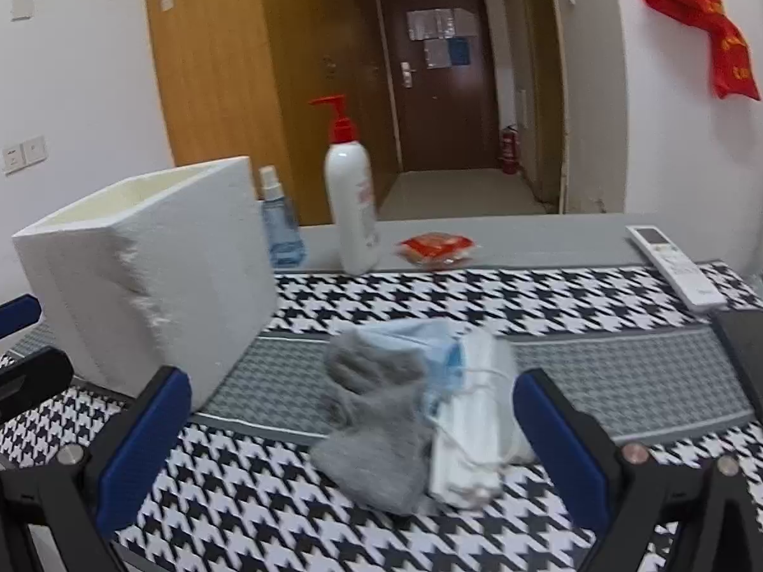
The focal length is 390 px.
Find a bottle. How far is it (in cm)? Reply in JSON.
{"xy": [348, 170], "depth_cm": 40.0}
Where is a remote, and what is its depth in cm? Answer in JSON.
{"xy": [670, 253], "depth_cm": 33.1}
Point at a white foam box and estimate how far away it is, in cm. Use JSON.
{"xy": [153, 271], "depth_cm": 23.3}
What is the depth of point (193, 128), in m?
1.548
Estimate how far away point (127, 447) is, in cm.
7.0
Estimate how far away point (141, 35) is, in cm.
133.5
